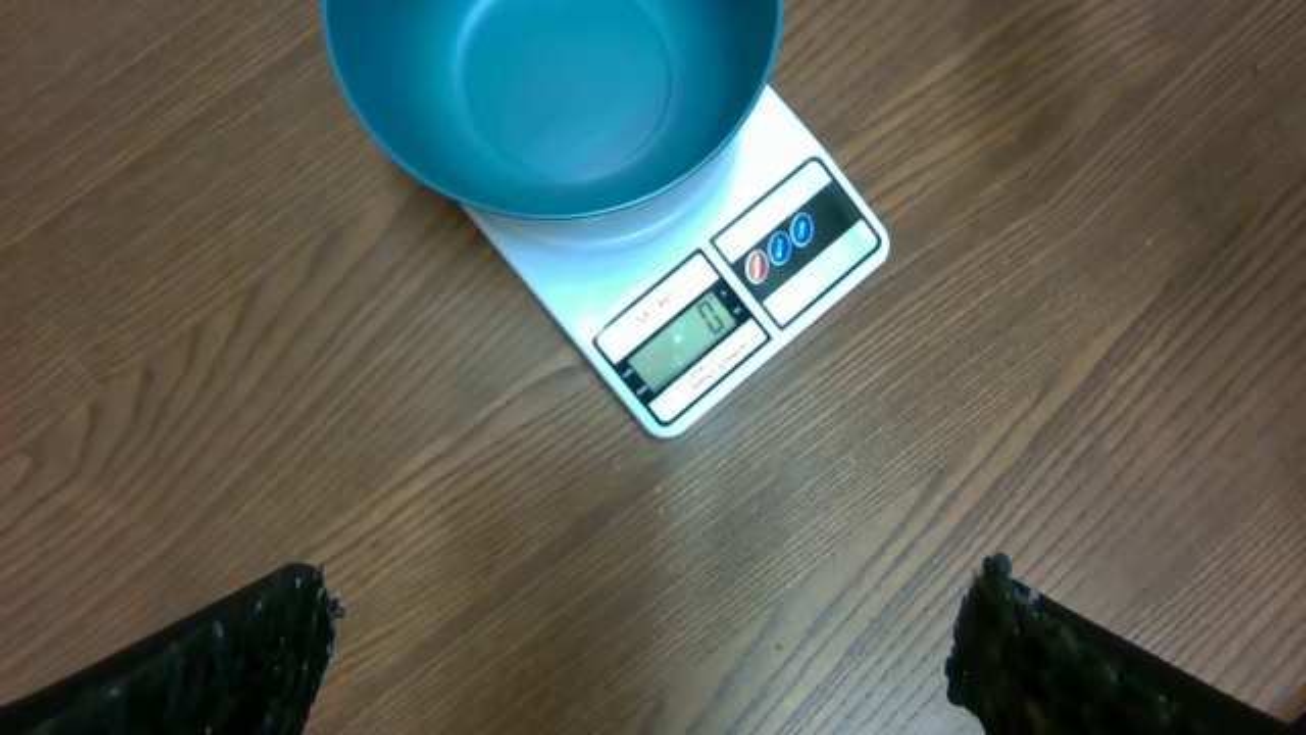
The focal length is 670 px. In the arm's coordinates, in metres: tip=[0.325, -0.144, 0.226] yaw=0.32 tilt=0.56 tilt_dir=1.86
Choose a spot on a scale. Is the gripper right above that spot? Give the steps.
Scale: at (682, 284)
Where the gripper would land: (641, 487)
Gap right in the picture ≈ 0.018 m
Gap up in the picture ≈ 0.096 m
Picture right, in the arm's axes = (cos(yaw), sin(yaw)) = (cos(0.32), sin(0.32)) = (0.949, 0.315)
Picture up, in the arm's axes = (-sin(yaw), cos(yaw)) = (-0.315, 0.949)
Move = gap right * picture right + gap up * picture up = 0.018 * (0.949, 0.315) + 0.096 * (-0.315, 0.949) = (-0.013, 0.097) m
New position = tip + move = (0.325, -0.144) + (-0.013, 0.097) = (0.312, -0.047) m
Length of the move = sqrt((-0.013)^2 + 0.097^2) = 0.098 m
Lined up (within 0.02 m)? 0.098 >= 0.02, so no
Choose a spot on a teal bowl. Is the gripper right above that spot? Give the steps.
Teal bowl: at (551, 105)
Where the gripper would land: (641, 487)
Gap right in the picture ≈ -0.043 m
Gap up in the picture ≈ 0.173 m
Picture right, in the arm's axes = (cos(yaw), sin(yaw)) = (cos(0.32), sin(0.32)) = (0.949, 0.315)
Picture up, in the arm's axes = (-sin(yaw), cos(yaw)) = (-0.315, 0.949)
Move = gap right * picture right + gap up * picture up = -0.043 * (0.949, 0.315) + 0.173 * (-0.315, 0.949) = (-0.095, 0.151) m
New position = tip + move = (0.325, -0.144) + (-0.095, 0.151) = (0.230, 0.007) m
Length of the move = sqrt((-0.095)^2 + 0.151^2) = 0.178 m
Lined up (within 0.02 m)? 0.178 >= 0.02, so no
